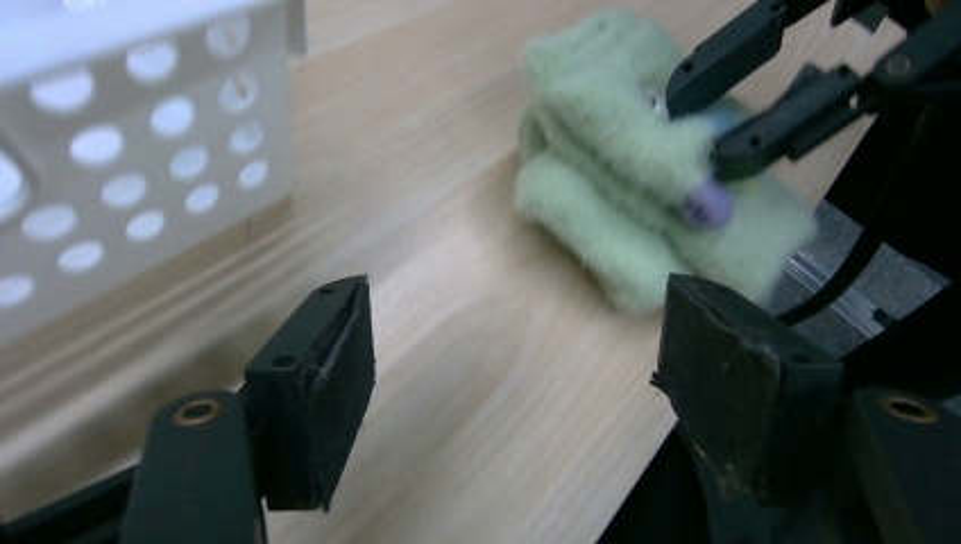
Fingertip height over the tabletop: 1.7 in
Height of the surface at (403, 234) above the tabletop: 0.0 in
